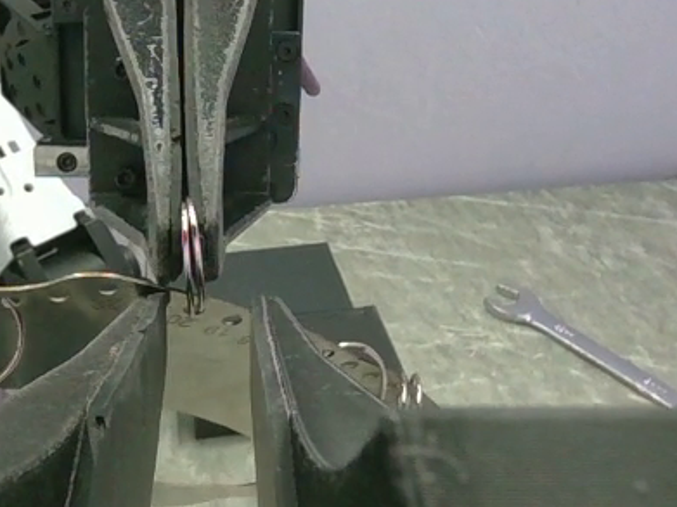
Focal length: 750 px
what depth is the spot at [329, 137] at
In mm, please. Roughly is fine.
801 millimeters
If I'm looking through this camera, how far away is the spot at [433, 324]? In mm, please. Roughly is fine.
661 millimeters
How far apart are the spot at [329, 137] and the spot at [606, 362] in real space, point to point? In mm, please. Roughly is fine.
349 millimeters
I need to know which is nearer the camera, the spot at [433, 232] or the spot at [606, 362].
the spot at [606, 362]
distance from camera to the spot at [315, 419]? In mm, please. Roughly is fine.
84 millimeters
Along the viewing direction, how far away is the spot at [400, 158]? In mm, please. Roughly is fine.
835 millimeters
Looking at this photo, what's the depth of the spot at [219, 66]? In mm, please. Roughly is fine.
163 millimeters
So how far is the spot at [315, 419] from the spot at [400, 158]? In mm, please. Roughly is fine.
764 millimeters
